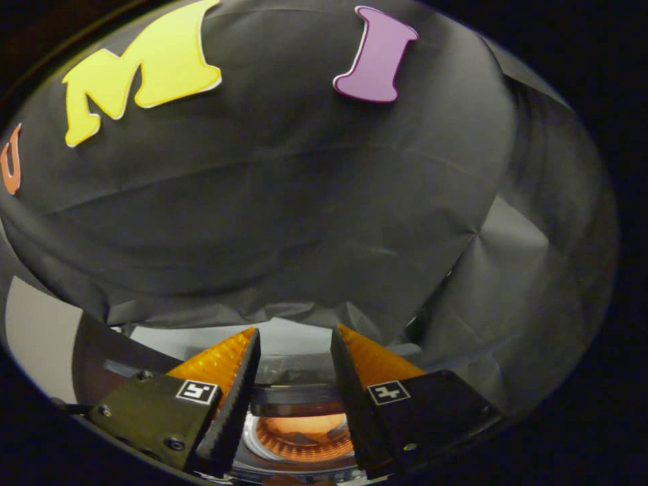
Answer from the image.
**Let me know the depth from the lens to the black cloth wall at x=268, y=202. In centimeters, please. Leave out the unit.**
42.1

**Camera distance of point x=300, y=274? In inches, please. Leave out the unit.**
23.6

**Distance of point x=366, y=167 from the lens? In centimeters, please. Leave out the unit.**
41.1

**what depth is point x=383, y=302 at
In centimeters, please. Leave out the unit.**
66.7

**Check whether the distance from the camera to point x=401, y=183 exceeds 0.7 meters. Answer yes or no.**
No.

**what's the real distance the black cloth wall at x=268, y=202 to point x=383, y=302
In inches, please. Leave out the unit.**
19.6

